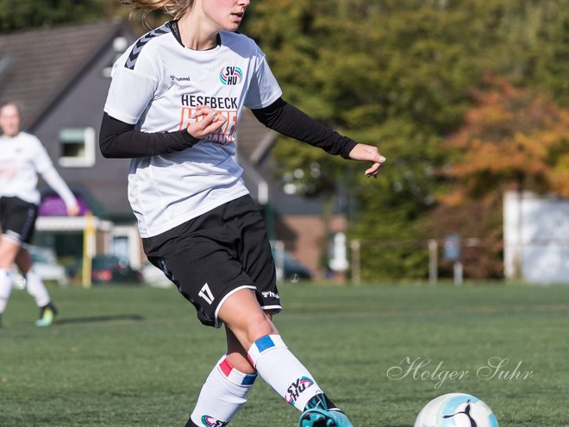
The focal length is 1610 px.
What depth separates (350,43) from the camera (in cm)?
4786

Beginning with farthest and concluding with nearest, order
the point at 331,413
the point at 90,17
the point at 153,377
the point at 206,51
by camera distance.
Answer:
1. the point at 90,17
2. the point at 153,377
3. the point at 206,51
4. the point at 331,413

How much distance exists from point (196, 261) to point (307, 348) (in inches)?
321

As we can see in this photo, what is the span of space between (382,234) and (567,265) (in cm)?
530

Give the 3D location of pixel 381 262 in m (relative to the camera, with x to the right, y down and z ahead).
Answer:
(2.61, 1.33, 43.94)

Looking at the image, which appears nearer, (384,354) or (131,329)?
(384,354)

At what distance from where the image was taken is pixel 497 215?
1708 inches

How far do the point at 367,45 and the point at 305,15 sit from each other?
5.57 m

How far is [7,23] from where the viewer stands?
212ft

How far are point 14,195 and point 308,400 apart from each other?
1146 centimetres

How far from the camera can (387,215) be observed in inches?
1815

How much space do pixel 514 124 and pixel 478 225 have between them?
2.87 meters

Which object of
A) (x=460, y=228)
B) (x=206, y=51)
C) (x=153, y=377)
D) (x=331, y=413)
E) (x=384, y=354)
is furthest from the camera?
(x=460, y=228)

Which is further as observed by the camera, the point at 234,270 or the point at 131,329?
the point at 131,329

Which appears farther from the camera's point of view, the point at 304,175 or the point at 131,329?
the point at 304,175

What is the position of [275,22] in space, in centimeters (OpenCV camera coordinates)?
(-28, -591, 5008)

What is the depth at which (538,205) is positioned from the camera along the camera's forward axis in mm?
43355

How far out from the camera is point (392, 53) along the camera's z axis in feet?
153

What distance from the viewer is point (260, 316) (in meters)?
6.04

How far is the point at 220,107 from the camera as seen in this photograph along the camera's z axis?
20.9 feet

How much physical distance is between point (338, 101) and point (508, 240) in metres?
8.62

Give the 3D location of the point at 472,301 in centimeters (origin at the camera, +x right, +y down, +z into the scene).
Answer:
(295, 138, 2572)

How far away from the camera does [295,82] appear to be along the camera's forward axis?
49744 mm
